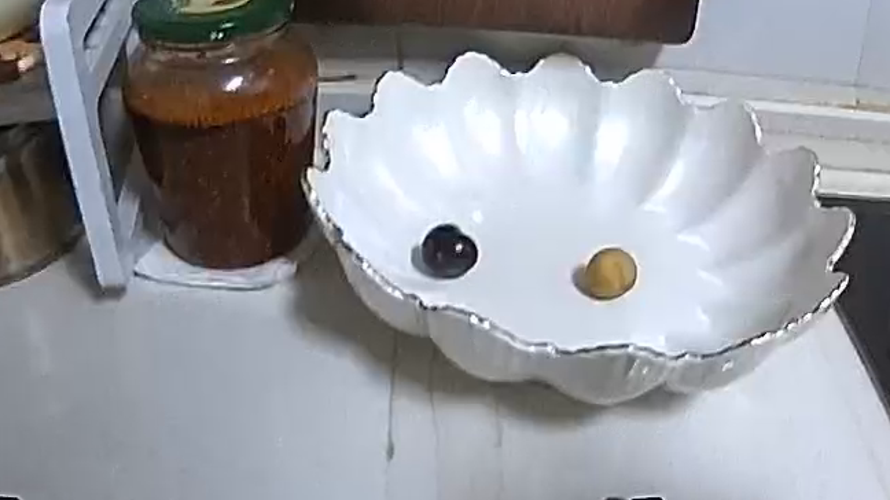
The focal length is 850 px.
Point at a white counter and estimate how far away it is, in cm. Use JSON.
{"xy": [87, 477], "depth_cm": 36.0}
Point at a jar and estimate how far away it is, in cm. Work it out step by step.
Location: (220, 127)
Edge pixels: (131, 122), (313, 122)
Apparent size = 313 − 131 = 182 px
Real size ≈ 9.4 cm
Depth = focal length × real size / apparent size = 850 × 9.4 / 182 = 43.9 cm
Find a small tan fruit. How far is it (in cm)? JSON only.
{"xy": [609, 274], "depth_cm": 41.4}
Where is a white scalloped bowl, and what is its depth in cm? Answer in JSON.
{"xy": [677, 175], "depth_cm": 49.2}
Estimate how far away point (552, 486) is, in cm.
34.5
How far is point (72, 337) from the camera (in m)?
0.43
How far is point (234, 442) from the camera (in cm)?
37.5
